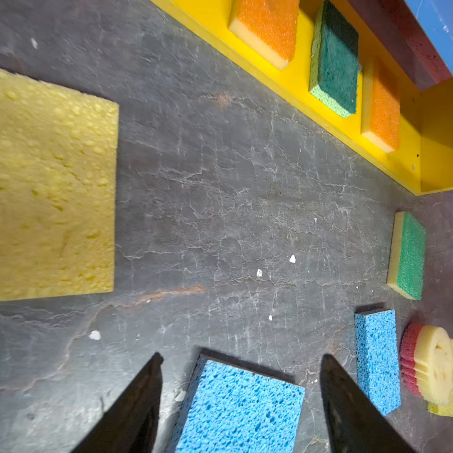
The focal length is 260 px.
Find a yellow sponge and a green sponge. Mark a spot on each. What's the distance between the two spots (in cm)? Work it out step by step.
Yellow sponge: pixel (33, 181), depth ≈ 14.6 cm
Green sponge: pixel (335, 63), depth ≈ 30.6 cm
Gap in the image plane ≈ 28.1 cm
Depth gap = 30.6 - 14.6 = 16.0 cm
Straight-line distance = sqrt(gap in the image plane^2 + depth gap^2) = sqrt(28.1^2 + 16.0^2) = 32.3 cm
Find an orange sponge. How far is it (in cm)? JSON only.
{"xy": [262, 24], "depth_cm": 24.0}
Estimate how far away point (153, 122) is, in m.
0.205
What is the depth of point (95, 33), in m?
0.187
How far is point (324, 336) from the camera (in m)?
0.297
